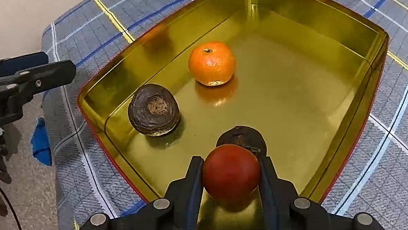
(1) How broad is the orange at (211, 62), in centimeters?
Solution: approx. 4.0 cm
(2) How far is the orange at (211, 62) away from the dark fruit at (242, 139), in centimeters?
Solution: approx. 6.8 cm
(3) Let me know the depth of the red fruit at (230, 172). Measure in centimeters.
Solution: approx. 10.1 cm
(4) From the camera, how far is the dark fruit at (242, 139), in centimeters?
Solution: approx. 13.8 cm
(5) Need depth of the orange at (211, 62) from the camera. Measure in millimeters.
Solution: approx. 169 mm
